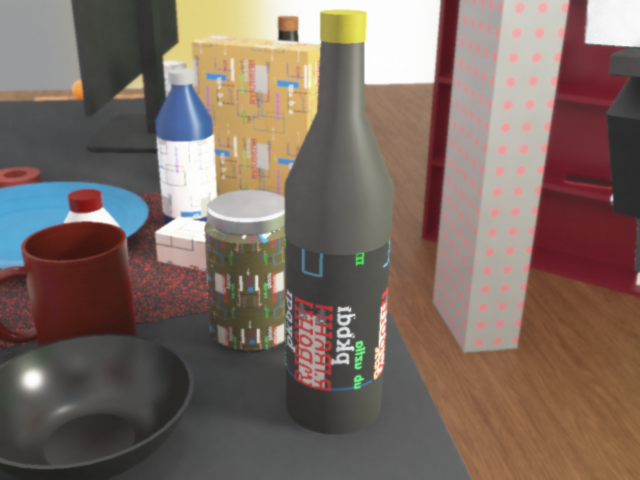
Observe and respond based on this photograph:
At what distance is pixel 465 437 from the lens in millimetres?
1691

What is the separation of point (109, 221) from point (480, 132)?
4.334 ft

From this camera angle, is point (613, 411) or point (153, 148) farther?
point (613, 411)

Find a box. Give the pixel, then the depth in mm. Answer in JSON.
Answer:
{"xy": [256, 106], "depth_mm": 901}

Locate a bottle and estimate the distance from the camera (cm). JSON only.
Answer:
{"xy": [337, 246], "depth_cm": 47.1}

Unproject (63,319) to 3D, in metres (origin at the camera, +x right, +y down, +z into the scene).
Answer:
(-0.210, 0.065, 0.580)

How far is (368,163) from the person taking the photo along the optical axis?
0.464m

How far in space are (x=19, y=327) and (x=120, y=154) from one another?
54.2cm

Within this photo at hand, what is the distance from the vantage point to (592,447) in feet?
5.461

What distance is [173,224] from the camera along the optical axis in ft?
2.634

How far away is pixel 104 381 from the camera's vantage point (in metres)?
0.564

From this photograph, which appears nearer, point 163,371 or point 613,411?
point 163,371

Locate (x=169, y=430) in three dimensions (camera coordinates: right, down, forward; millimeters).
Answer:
(-100, 127, 473)

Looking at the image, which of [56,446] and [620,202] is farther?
[56,446]

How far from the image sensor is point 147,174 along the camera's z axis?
1.071m

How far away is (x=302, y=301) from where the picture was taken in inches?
19.61

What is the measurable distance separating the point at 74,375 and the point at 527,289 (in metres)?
2.023

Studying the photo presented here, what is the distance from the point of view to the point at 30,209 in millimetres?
922

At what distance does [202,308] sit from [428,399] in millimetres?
249
